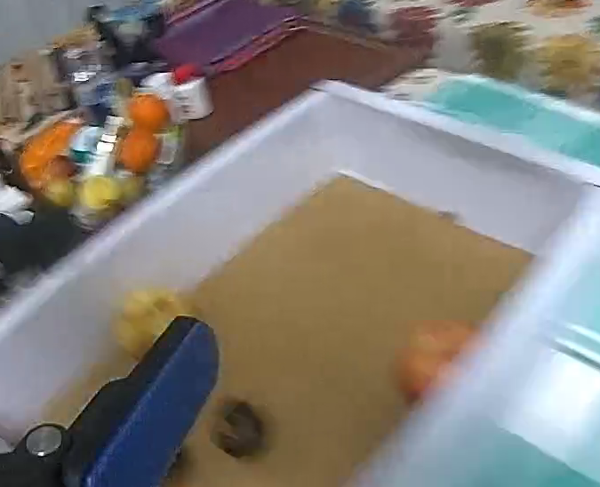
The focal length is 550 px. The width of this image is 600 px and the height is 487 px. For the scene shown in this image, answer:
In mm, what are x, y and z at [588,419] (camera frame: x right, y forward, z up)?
(184, 319, -126)

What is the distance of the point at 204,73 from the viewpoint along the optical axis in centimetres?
102.5

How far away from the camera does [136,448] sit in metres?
0.09

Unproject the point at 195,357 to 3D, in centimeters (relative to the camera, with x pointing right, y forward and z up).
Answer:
(-2.2, 11.1, -2.4)

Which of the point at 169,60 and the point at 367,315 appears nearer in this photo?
the point at 367,315

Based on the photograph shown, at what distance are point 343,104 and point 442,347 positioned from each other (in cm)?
26.9

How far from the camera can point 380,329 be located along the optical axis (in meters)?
0.42

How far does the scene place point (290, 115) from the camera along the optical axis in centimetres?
50.6

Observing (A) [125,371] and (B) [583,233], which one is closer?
(B) [583,233]

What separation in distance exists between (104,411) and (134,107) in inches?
29.62

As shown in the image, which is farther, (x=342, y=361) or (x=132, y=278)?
(x=132, y=278)

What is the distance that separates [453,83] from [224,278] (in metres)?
0.39

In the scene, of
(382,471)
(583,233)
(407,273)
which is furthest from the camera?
(407,273)

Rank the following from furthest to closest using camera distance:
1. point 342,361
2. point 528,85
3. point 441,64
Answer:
point 441,64, point 528,85, point 342,361

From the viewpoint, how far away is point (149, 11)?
3.990 ft

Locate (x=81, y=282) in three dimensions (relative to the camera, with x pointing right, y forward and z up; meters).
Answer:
(-0.182, 0.427, -0.036)

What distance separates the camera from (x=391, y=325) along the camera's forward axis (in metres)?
0.42

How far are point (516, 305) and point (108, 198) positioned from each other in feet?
1.83

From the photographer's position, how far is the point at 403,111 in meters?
0.46

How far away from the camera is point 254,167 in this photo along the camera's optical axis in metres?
0.50

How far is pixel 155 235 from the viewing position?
0.46 metres

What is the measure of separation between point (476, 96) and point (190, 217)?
37.6 centimetres

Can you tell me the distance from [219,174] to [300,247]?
0.328ft
